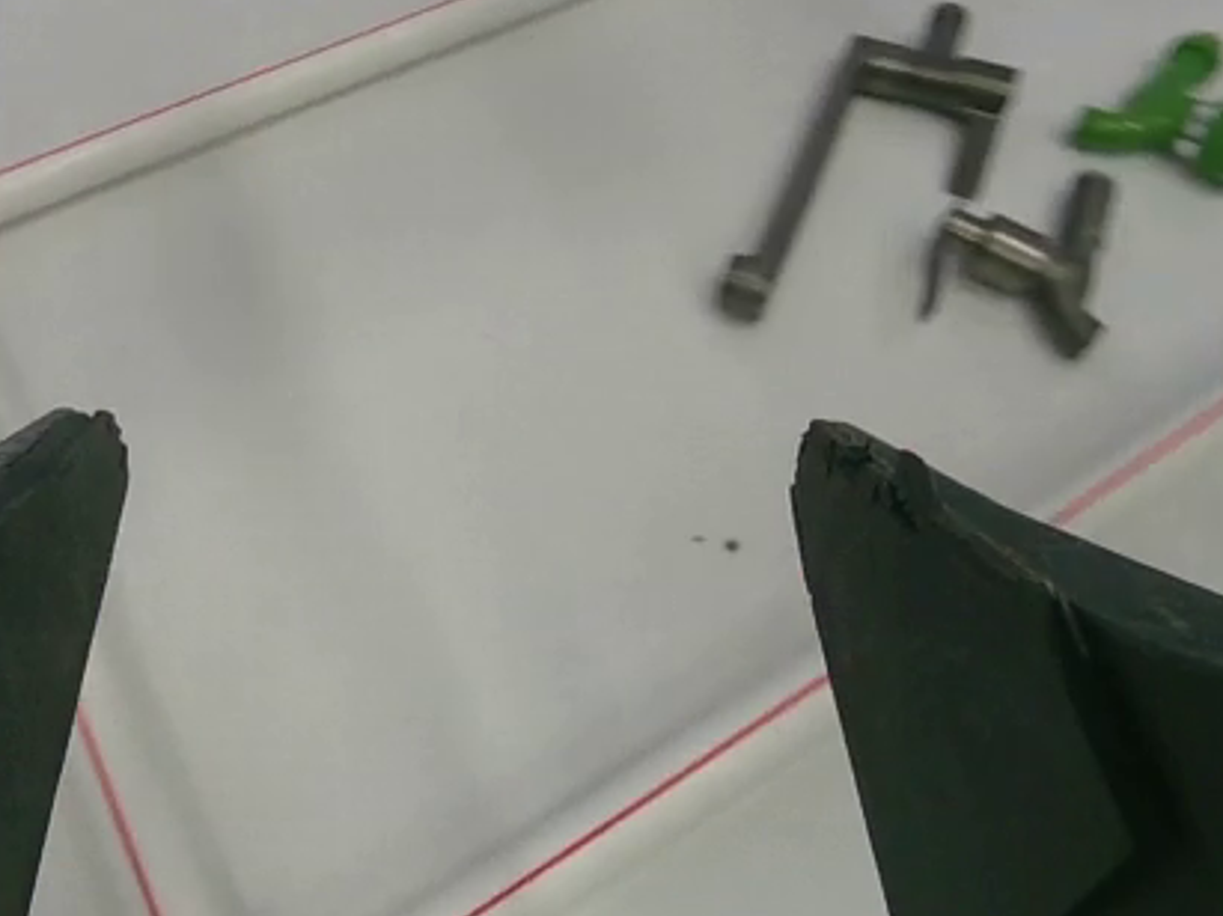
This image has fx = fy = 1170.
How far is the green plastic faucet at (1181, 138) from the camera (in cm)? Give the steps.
True size: about 5.9 cm
Opposite edges: (1144, 88), (1217, 185)
Size in pixels = sqrt((1217 - 1144)^2 + (185 - 88)^2) = 121 px
Distance from the camera = focal length * true size / size in pixels = 1170 * 5.9 / 121 = 57.0 cm
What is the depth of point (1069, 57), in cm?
61.2
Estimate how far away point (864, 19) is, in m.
0.63
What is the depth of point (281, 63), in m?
0.59
